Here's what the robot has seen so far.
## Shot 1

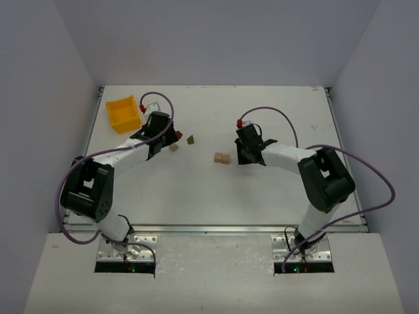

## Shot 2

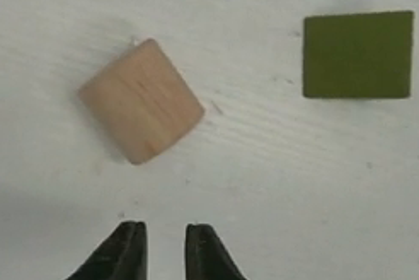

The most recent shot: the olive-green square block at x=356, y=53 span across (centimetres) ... 4
